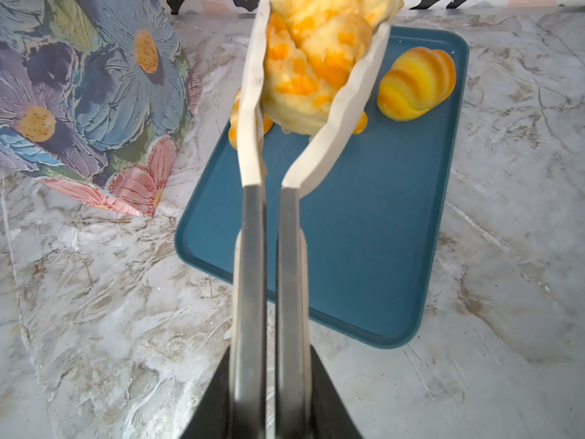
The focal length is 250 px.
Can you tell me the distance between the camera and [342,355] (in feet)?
0.781

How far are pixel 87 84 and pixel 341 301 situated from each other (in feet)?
0.952

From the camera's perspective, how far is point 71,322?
0.270m

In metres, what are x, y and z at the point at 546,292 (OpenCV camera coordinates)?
(0.225, 0.061, 0.243)

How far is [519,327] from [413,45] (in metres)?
0.336

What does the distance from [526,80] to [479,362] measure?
31.0 centimetres

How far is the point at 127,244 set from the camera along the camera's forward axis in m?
0.297

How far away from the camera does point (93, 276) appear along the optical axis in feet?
0.941

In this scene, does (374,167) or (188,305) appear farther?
(374,167)

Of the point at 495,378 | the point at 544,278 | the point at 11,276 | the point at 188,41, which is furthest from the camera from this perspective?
the point at 188,41

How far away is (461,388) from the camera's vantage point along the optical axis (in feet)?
0.733

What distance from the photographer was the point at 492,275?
252 mm

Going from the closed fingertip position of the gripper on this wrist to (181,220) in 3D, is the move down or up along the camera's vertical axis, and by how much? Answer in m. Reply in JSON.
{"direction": "up", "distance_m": 0.049}

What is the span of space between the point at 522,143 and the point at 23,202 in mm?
662

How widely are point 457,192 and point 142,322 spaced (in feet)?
1.216

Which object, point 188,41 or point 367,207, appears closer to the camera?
point 367,207

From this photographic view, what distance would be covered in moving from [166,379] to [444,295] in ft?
0.934

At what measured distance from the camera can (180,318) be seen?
0.261m

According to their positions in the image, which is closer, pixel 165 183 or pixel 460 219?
pixel 460 219

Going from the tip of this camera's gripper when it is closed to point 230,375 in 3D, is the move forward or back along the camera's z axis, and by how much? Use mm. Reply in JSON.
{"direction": "back", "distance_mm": 30}

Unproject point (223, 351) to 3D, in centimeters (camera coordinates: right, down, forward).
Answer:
(-7.2, 12.7, 24.8)

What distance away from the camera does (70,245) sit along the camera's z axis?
0.304 m

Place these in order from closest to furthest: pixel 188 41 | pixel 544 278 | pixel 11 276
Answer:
pixel 544 278, pixel 11 276, pixel 188 41

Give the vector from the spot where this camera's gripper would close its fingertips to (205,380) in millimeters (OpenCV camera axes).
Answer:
(-78, 101, 145)

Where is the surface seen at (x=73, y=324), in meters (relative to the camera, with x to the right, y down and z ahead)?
(-0.260, 0.116, 0.269)

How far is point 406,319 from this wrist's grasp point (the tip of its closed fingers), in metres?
0.189

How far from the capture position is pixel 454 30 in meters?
0.362
